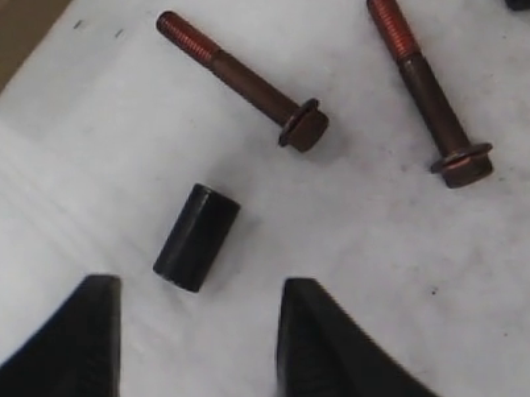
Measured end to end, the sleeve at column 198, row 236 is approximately 0.03 metres.
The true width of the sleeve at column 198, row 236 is 0.02 metres.
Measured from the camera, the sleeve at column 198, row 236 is 0.22 metres away.
